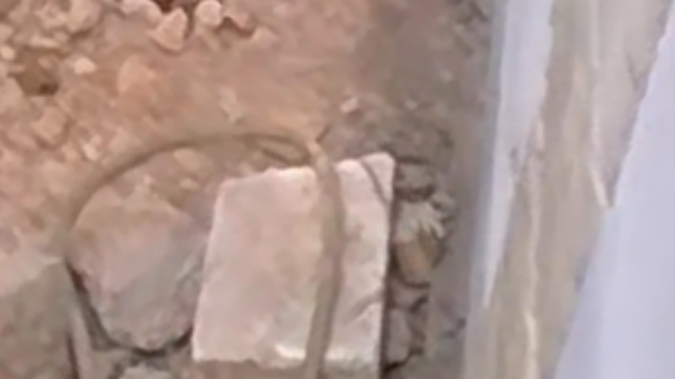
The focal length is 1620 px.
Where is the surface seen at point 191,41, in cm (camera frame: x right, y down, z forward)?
(-17.6, -17.9, 196.4)

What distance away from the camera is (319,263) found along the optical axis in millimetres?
1655

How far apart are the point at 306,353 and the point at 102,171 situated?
412 millimetres

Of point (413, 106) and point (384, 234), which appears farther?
point (413, 106)

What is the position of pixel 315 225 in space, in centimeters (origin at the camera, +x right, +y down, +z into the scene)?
(-2.3, 3.8, 171.0)

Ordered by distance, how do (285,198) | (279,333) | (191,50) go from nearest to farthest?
1. (279,333)
2. (285,198)
3. (191,50)

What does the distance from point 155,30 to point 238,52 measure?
10.7cm

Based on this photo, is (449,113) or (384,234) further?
(449,113)

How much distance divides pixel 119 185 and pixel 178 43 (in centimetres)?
20.4

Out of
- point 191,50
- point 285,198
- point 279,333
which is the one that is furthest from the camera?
point 191,50

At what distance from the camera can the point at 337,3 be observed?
6.762 feet

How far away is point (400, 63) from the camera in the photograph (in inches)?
80.34

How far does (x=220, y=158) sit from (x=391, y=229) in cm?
25.0

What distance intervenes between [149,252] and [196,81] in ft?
1.153

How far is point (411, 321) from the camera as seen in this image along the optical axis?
1.810m

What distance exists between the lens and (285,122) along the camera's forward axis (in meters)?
1.933

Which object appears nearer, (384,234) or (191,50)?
(384,234)

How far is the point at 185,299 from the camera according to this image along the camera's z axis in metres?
1.645

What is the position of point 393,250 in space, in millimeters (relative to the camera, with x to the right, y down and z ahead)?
(59, 65, 1749)

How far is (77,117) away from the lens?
190.3cm

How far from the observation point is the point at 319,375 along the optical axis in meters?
1.597

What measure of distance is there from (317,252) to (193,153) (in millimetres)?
283

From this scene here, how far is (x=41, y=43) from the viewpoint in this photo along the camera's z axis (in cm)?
192.7
